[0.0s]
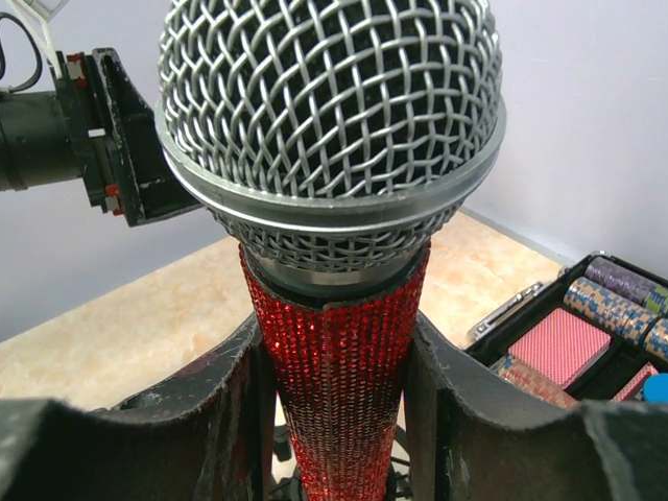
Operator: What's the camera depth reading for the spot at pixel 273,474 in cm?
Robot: About 42.2 cm
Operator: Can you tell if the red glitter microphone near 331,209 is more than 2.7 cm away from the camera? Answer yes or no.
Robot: Yes
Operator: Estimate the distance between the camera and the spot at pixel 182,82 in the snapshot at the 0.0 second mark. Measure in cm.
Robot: About 6.2 cm
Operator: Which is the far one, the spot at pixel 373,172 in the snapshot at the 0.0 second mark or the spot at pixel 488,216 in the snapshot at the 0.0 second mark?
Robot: The spot at pixel 488,216 in the snapshot at the 0.0 second mark
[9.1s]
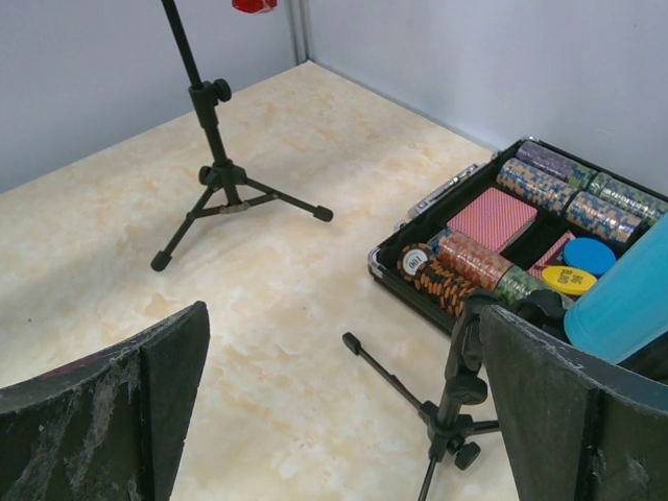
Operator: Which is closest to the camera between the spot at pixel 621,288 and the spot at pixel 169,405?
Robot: The spot at pixel 169,405
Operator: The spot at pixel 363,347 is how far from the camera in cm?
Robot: About 42.4 cm
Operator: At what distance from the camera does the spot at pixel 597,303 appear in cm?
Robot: About 18.8 cm
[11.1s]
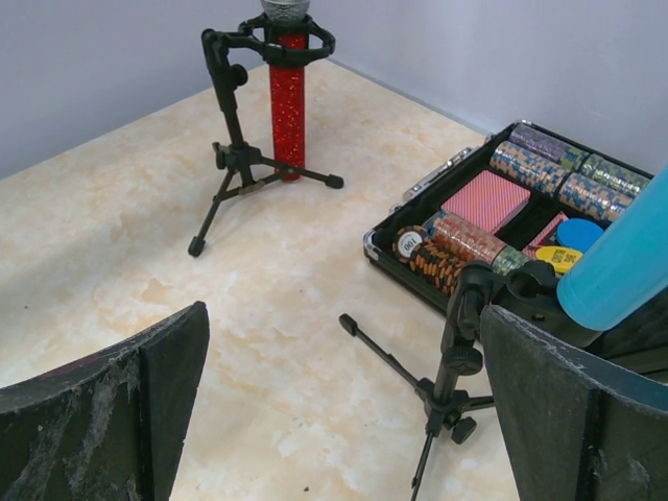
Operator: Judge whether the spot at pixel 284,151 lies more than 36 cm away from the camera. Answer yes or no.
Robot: Yes
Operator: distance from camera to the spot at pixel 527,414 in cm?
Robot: About 10.8 cm
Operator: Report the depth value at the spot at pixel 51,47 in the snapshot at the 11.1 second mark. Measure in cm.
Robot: About 62.6 cm
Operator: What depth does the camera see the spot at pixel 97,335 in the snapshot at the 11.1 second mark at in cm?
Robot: About 44.5 cm
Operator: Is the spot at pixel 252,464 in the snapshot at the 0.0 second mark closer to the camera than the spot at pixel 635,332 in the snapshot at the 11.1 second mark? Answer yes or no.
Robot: Yes
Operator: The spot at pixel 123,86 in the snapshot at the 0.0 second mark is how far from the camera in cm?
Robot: About 25.9 cm
